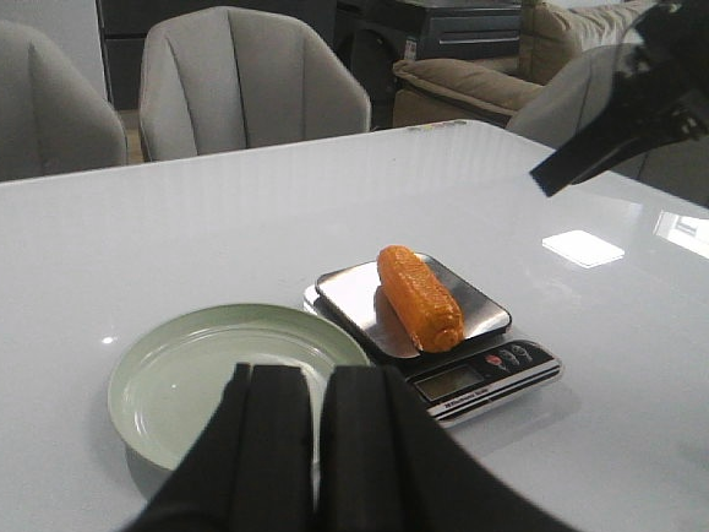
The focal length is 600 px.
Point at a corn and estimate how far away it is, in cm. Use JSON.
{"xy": [427, 309], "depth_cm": 46.5}
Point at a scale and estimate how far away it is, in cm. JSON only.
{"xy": [465, 380], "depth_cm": 47.3}
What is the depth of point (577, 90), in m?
1.10
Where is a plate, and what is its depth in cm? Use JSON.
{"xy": [172, 376], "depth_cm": 47.8}
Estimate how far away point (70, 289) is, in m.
0.60
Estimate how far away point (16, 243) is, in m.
0.68
